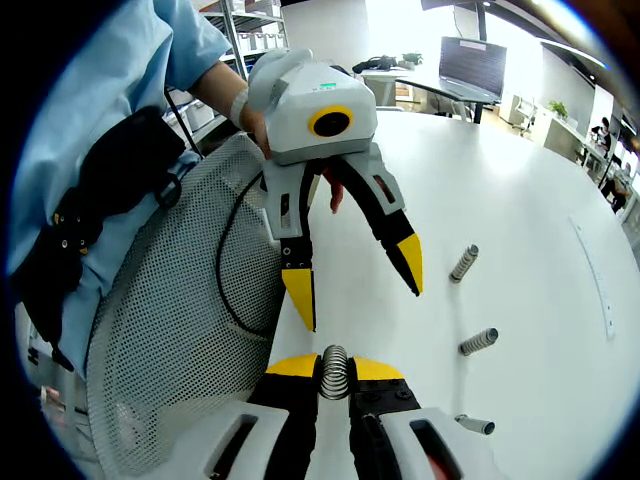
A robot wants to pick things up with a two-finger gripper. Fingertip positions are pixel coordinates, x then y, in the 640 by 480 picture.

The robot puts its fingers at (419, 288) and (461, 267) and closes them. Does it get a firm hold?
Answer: No

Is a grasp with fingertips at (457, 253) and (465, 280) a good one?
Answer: Yes

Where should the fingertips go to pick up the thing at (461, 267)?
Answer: [[450, 255], [475, 275]]

